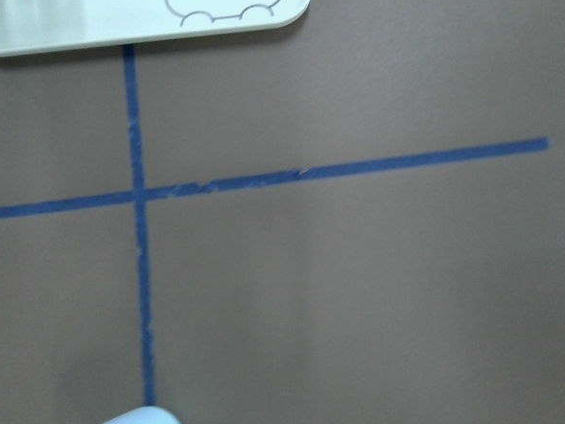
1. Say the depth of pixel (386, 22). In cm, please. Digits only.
36.3
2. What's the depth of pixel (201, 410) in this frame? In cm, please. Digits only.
33.6
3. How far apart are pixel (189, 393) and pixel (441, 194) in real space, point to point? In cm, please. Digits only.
24.7
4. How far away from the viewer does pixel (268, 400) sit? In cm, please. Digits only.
33.4
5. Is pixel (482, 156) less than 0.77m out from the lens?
Yes.
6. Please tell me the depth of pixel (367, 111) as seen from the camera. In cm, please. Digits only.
35.5
